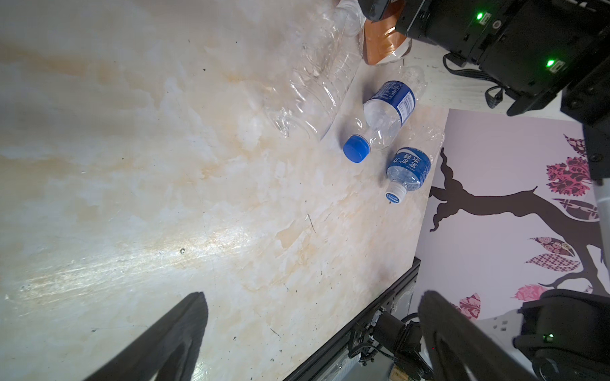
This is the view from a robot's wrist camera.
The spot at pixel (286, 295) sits 30.0 cm from the camera.
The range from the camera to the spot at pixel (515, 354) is 27.8 cm.
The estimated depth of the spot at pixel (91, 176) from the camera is 13.8 cm.
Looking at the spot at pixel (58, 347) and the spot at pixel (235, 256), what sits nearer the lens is the spot at pixel (58, 347).
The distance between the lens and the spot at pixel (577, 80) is 15.4 cm.
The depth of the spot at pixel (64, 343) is 15.2 cm.
